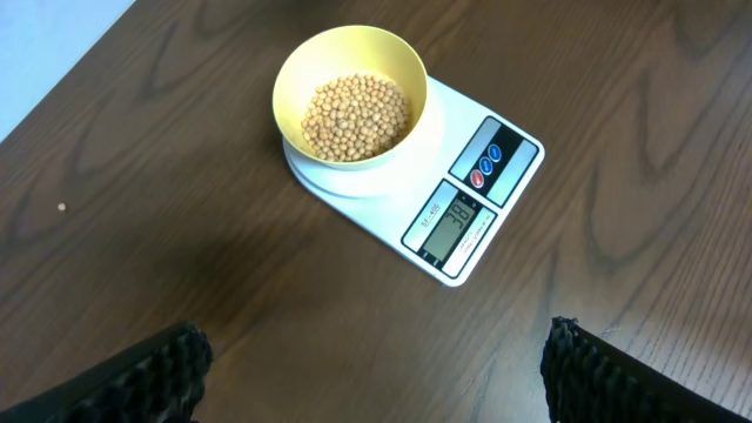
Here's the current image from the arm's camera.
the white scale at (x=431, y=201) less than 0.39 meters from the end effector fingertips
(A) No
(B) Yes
B
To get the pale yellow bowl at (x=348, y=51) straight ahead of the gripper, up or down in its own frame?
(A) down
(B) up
B
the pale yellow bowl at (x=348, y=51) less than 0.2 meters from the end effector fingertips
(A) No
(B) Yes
A
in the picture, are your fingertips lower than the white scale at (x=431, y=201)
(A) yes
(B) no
A
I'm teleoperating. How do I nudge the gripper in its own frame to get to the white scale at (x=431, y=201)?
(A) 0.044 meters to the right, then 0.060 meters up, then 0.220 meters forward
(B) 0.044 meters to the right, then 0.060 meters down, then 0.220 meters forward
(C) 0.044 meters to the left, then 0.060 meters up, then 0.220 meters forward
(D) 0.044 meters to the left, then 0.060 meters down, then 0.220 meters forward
B
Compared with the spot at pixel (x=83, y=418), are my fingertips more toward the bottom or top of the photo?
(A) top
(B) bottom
A
